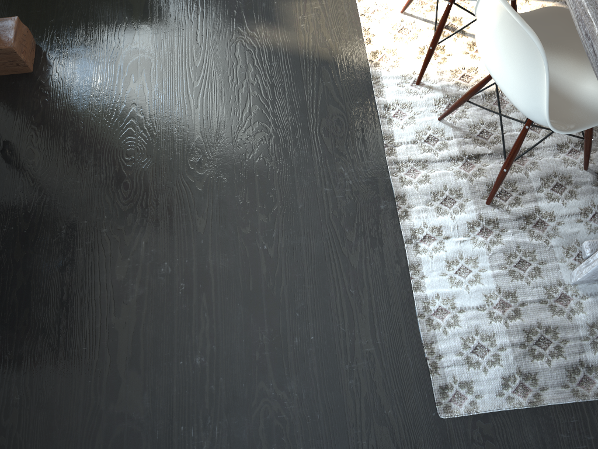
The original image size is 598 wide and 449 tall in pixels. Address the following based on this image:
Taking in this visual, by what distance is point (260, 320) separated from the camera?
5.69ft

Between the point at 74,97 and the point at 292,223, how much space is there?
1.10 m

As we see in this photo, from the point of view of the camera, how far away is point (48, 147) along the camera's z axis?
2074mm

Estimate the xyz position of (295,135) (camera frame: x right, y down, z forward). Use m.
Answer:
(-0.01, -0.35, 2.02)

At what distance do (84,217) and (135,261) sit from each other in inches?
11.1

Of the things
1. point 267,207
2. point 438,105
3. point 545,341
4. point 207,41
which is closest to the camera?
point 545,341

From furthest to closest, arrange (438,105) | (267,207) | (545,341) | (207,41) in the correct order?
(207,41) > (438,105) > (267,207) > (545,341)

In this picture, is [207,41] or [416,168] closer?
[416,168]

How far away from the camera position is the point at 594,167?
1.88 metres

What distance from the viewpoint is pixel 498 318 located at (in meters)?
1.68

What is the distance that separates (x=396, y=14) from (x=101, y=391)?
6.16 feet

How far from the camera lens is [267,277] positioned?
5.89ft

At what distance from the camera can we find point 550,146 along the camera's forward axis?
1.92m

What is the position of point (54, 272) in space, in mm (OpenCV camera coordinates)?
(-877, 170, 1853)

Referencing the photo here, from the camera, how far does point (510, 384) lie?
1591 millimetres

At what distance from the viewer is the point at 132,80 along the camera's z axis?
2184mm

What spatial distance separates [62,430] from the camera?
163 cm

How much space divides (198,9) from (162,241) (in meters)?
1.13

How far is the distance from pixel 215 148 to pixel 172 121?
23 cm

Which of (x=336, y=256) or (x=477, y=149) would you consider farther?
(x=477, y=149)

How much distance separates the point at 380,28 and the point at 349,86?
0.33 metres

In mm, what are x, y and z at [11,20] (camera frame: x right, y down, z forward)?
(-1200, -849, 2160)

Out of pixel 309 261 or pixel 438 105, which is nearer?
pixel 309 261
